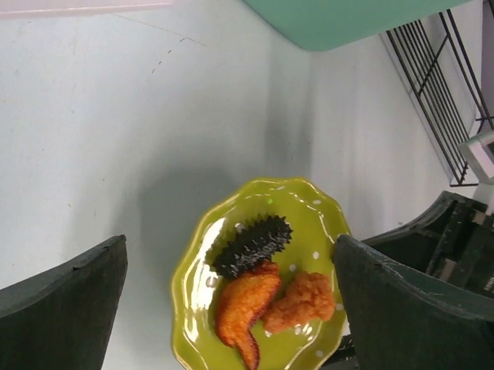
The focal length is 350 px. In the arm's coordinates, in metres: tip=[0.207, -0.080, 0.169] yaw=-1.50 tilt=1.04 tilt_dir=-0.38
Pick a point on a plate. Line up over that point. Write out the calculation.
Plate: at (295, 350)
Spot straight below the gripper: (111, 223)
Gap right in the image ≈ 0.151 m
Gap up in the image ≈ -0.122 m
Image right, in the arm's axes = (cos(yaw), sin(yaw)) = (cos(-1.50), sin(-1.50)) = (0.071, -0.997)
Image up, in the arm's axes = (-sin(yaw), cos(yaw)) = (0.997, 0.071)
Move = gap right × image right + gap up × image up = 0.151 × (0.071, -0.997) + (-0.122) × (0.997, 0.071) = (-0.111, -0.159) m
Goal = tip + move = (0.207, -0.080) + (-0.111, -0.159) = (0.096, -0.239) m
Distance to move = √((-0.111)² + (-0.159)²) = 0.194 m
Lined up before the move (within 0.02 m)? 0.194 ≥ 0.02, so no
